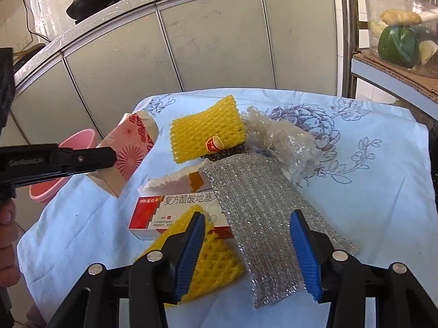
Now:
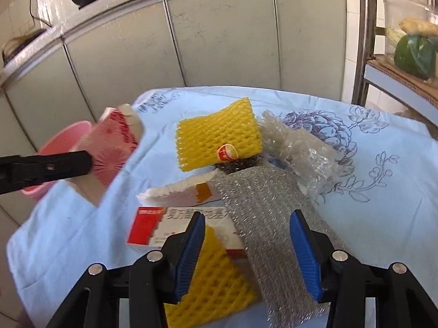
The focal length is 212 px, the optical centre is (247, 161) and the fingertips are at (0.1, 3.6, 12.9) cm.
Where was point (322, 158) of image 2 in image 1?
[301, 143]
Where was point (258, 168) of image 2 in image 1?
[241, 155]
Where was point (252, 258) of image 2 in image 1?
[237, 233]
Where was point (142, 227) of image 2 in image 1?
[142, 214]
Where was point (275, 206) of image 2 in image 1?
[257, 186]
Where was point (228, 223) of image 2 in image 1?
[217, 205]
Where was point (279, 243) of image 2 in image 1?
[261, 218]
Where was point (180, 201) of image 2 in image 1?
[175, 190]
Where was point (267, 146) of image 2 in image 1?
[253, 138]
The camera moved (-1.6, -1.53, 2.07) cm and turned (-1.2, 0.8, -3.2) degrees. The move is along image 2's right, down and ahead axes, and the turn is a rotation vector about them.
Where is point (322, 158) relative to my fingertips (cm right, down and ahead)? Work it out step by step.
Same point in image 1: (301, 143)
Lens distortion: too large to triangulate
Depth ≈ 17.7 cm
Right of the camera ≈ 6.6 cm
Down from the camera ≈ -0.3 cm
Offset = (right, down, depth) - fingertips = (6.6, -0.3, 17.7) - (0.1, 3.6, 12.9) = (6.5, -3.9, 4.8) cm
Between the fingers? no
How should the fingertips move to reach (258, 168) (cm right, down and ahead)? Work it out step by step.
Same point in image 1: (241, 155)
Lens distortion: small
Without the rotation = (241, 155) rotated by (1.2, -0.8, 3.2) degrees = (239, 150)
Disparity in x = 239 - 258 = -19 px
Pixels from centre = 239 - 247 = -8 px
Depth = (focal length × move right - pixels from centre × move ahead) / disparity = (212 × (-1.6) - (-8) × 2.07) / (-19) = (-339.2 - (-16.56)) / (-19) = -322.64 / (-19) = 17.0 cm
Right of the camera = (x - centre x) × depth / focal length = (258 - 247) × 17.0 / 212 = 0.9 cm
Down from the camera = (y - centre y) × depth / focal length = (168 - 161) × 17.0 / 212 = 0.6 cm
Offset = (right, down, depth) - fingertips = (0.9, 0.6, 17.0) - (0.1, 3.6, 12.9) = (0.8, -3.0, 4.1) cm
Between the fingers? no
